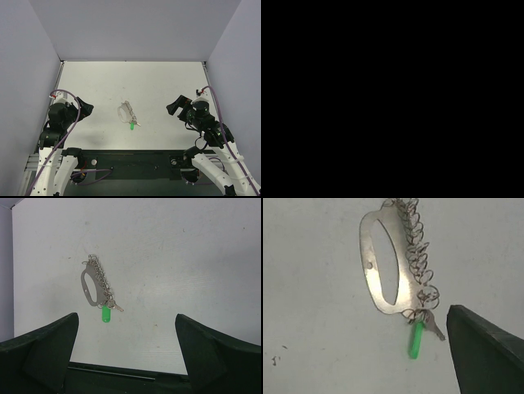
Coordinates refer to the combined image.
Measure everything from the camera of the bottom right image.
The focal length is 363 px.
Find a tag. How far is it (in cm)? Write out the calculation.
Location: (415, 341)
Edge pixels: (412, 359), (418, 322)
Size in the image = sqrt((418 - 412)^2 + (359 - 322)^2) = 37 px
Physical size ≈ 4.6 cm
Depth = focal length * physical size / size in the image = 363 * 4.6 / 37 = 45.1 cm
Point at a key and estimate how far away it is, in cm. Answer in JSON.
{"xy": [434, 328], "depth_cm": 46.8}
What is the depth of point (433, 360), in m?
0.46
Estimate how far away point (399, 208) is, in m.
0.45
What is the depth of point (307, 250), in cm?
37.6
